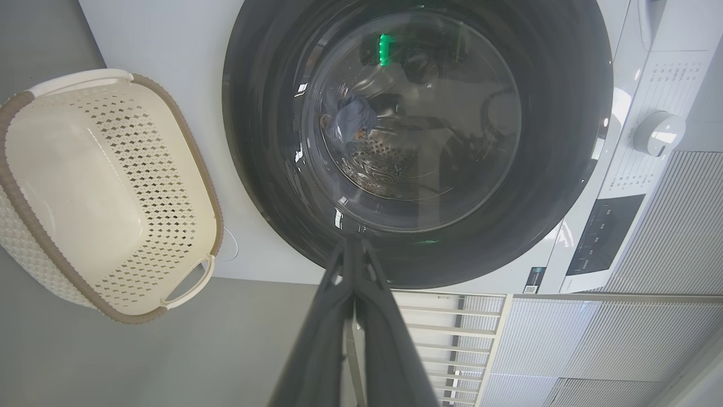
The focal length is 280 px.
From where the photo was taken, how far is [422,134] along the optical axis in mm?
378

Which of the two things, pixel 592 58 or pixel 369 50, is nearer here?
pixel 592 58

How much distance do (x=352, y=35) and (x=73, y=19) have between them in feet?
1.312

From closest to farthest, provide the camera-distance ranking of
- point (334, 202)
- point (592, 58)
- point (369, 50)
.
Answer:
point (592, 58) < point (369, 50) < point (334, 202)

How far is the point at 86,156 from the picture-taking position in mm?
376

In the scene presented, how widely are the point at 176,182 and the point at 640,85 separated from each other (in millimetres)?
651

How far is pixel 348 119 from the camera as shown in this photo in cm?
39.4

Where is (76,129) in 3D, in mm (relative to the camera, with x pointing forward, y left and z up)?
(361, 406, 100)

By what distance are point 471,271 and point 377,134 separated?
0.244 metres

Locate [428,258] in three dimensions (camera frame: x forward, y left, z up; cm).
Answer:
(41.4, -10.0, -9.1)

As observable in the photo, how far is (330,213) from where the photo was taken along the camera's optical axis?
0.423m

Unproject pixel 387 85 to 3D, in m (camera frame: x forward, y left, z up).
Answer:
(0.361, -0.032, 0.152)

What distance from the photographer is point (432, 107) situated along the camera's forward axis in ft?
1.181

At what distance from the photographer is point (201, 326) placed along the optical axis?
1.878 feet

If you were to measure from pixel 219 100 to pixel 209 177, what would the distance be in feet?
0.426

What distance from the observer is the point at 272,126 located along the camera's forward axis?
354 mm

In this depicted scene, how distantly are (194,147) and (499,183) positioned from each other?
44.6 centimetres

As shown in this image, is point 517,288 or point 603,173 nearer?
point 603,173

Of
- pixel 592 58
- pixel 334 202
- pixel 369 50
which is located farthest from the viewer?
pixel 334 202

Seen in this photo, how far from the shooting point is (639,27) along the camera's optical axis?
0.277m

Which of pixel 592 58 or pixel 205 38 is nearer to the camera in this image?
pixel 592 58

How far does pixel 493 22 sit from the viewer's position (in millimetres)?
284

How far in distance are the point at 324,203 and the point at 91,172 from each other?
349 millimetres
